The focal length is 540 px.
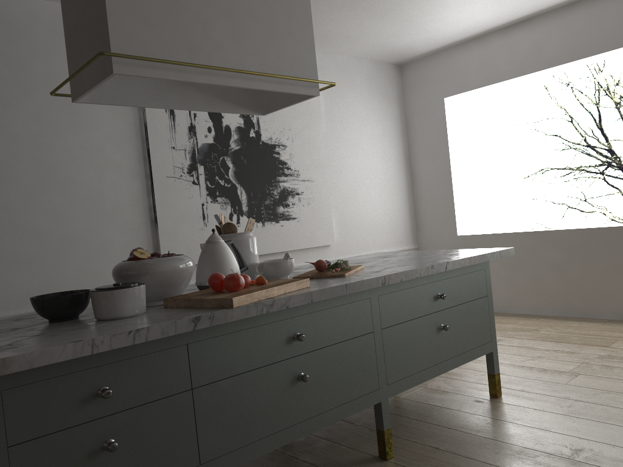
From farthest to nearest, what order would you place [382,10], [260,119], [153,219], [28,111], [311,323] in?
[260,119] > [382,10] > [153,219] > [28,111] > [311,323]

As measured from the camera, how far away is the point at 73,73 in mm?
1815

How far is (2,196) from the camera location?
9.55 feet

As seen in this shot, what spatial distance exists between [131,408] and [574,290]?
3.75 meters

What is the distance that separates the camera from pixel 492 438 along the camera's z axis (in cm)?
218

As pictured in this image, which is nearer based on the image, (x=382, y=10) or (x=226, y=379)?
(x=226, y=379)

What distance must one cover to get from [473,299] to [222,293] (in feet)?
4.42

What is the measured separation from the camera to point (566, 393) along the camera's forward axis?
2591 mm

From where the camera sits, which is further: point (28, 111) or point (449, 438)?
point (28, 111)

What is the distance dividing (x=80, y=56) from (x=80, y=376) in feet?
3.84

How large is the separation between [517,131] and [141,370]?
14.1 ft

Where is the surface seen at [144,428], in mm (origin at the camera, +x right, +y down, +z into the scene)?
(-448, 523, 1447)

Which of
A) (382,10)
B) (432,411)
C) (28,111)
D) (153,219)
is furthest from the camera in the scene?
(382,10)

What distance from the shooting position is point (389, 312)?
83.9 inches

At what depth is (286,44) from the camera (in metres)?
2.21

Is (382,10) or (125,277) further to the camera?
(382,10)

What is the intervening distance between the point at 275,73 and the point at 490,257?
4.14 ft

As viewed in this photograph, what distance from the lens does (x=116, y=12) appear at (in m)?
1.74

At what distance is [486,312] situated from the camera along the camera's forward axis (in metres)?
2.60

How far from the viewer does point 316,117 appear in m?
4.42

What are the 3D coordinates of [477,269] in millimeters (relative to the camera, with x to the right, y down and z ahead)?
(788, 172, 2564)

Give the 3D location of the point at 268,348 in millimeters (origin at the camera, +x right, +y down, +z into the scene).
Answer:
(-138, 368, 1732)

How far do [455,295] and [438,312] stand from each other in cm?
15
